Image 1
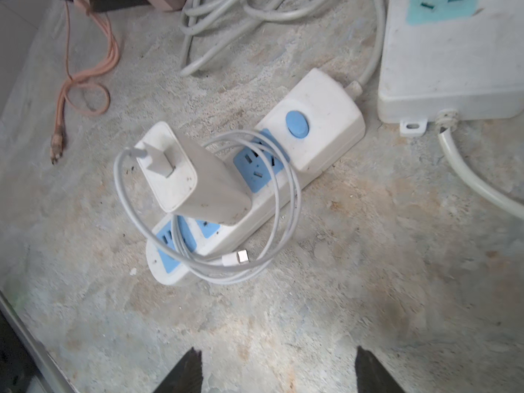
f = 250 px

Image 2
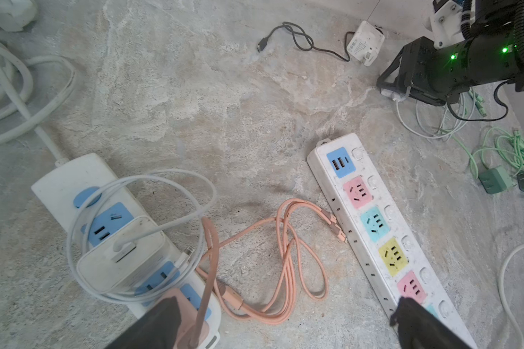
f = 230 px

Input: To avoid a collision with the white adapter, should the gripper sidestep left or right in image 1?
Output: left
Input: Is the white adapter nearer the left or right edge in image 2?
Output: right
